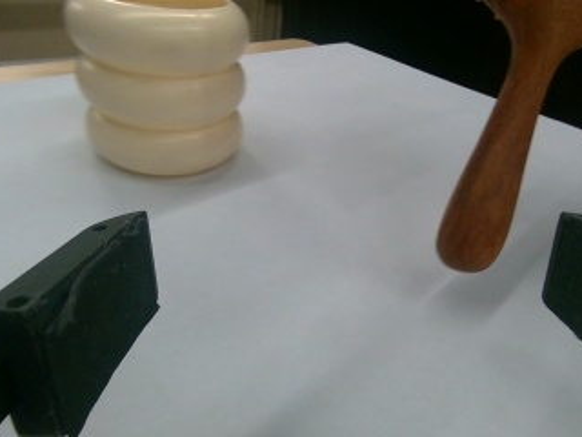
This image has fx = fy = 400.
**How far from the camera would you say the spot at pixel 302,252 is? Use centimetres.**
about 22.3 cm

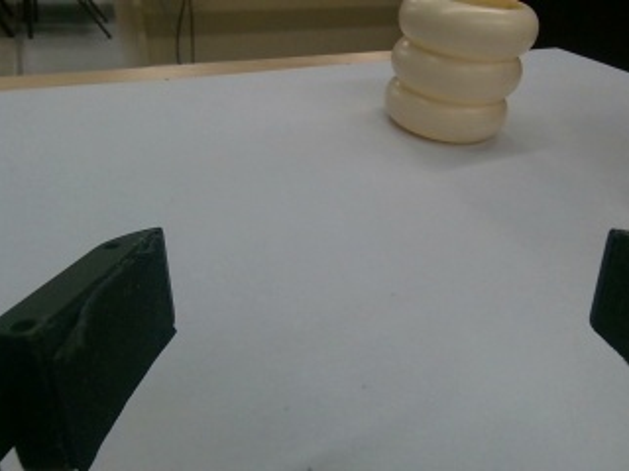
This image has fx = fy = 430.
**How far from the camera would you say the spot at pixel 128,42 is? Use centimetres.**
about 159.0 cm

